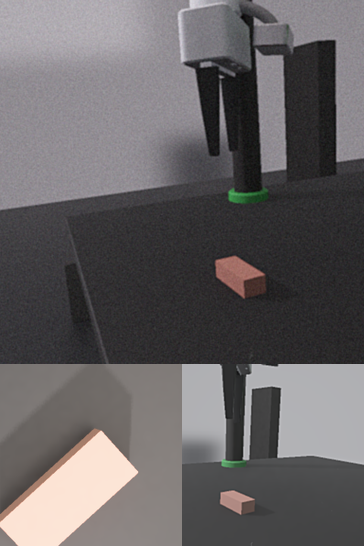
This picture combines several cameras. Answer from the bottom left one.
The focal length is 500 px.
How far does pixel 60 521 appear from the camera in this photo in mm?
257

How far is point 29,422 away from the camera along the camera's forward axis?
27.2cm

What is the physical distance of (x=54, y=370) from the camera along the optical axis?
0.889ft

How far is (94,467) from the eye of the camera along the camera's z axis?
257 millimetres

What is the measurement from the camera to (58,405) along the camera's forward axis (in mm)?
273
